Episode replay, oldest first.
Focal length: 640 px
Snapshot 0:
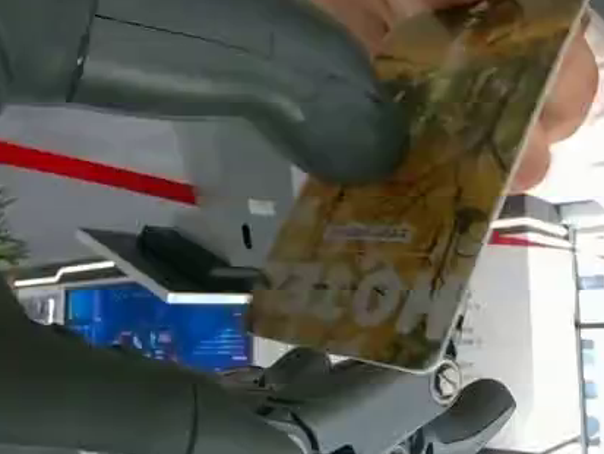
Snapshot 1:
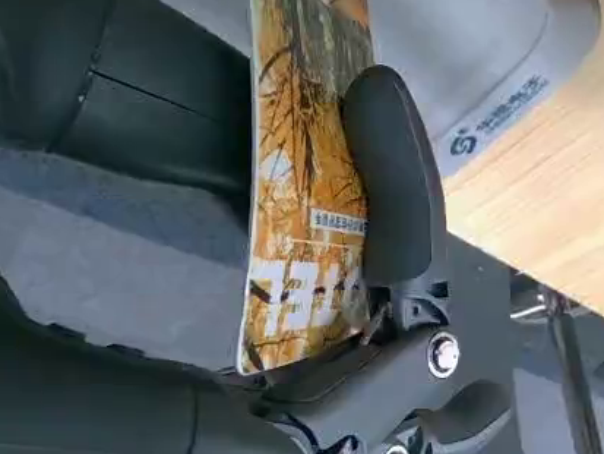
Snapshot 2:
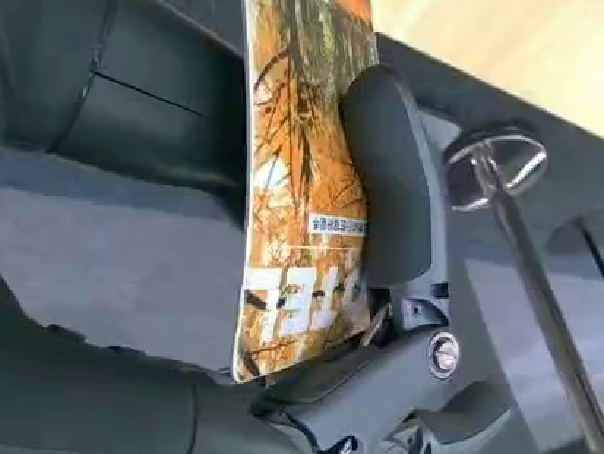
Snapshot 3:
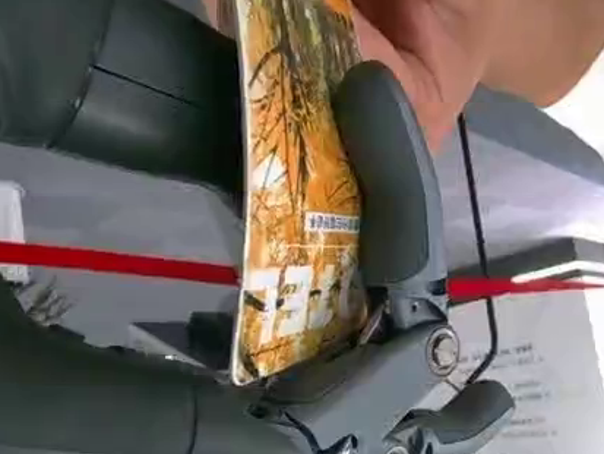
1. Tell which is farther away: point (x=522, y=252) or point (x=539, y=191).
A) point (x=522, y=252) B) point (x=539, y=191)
A) point (x=522, y=252)
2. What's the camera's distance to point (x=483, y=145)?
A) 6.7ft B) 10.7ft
B) 10.7ft
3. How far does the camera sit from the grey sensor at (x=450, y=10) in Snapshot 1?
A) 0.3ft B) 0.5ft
B) 0.5ft
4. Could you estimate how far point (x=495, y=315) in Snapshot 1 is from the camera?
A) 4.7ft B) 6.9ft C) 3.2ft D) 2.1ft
A) 4.7ft
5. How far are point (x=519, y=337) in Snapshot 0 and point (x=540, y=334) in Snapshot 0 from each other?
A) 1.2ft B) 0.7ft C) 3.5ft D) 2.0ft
B) 0.7ft
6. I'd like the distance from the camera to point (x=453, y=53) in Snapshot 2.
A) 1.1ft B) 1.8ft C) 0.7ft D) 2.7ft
A) 1.1ft
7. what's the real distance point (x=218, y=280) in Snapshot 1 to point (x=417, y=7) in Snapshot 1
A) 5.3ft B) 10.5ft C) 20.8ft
A) 5.3ft
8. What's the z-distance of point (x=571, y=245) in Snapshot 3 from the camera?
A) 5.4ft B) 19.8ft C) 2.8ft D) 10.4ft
B) 19.8ft
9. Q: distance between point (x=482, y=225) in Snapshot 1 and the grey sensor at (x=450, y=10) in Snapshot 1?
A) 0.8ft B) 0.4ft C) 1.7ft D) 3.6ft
B) 0.4ft
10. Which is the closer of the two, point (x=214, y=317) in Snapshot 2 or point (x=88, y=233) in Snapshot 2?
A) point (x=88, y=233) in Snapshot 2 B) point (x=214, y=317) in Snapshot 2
A) point (x=88, y=233) in Snapshot 2
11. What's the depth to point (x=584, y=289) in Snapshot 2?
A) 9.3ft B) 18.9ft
A) 9.3ft
